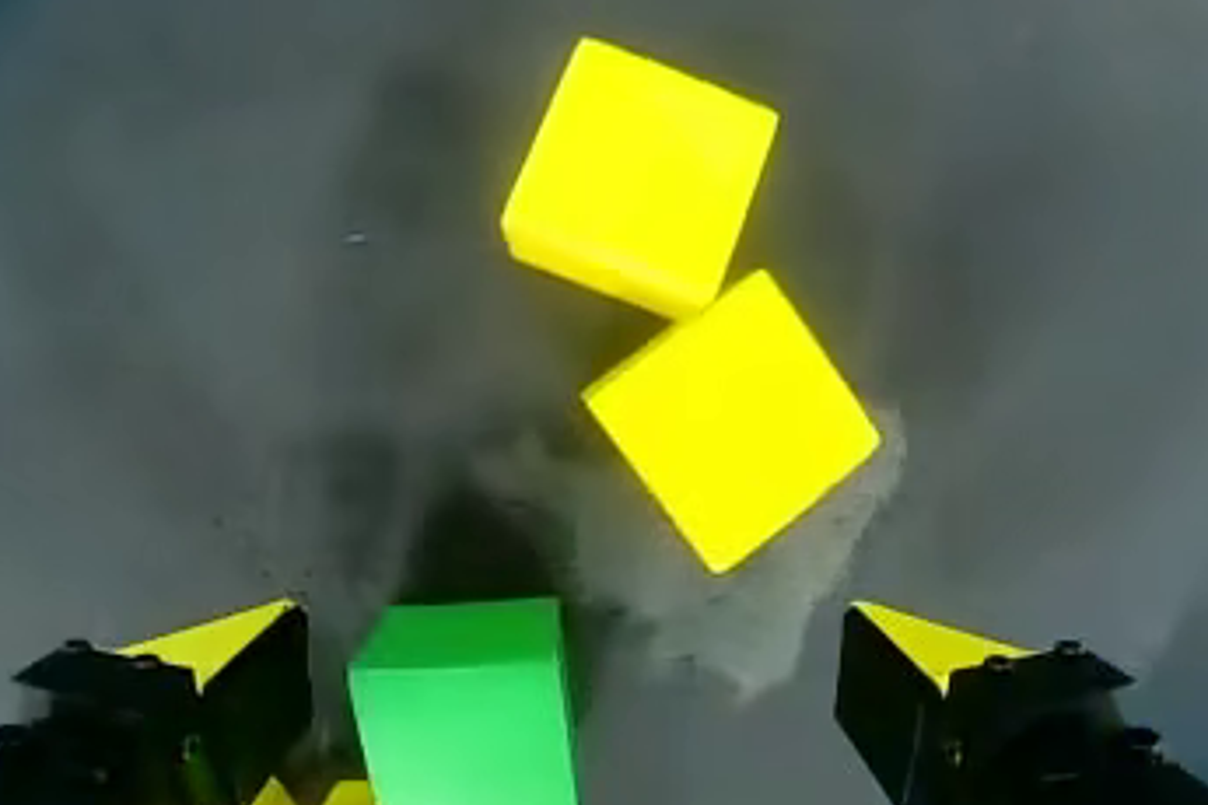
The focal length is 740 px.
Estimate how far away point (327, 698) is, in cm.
11.5
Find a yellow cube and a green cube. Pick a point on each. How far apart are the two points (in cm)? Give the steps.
Yellow cube: at (642, 162), depth ~ 9.0 cm
Green cube: at (456, 680), depth ~ 8.6 cm
Gap in the image plane ~ 6.9 cm
Depth gap = 9.0 - 8.6 = 0.4 cm
Distance = sqrt(gap in the image plane**2 + depth gap**2) = sqrt(6.9**2 + 0.4**2) = 6.9 cm
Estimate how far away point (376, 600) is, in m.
0.12
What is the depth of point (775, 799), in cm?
11.7
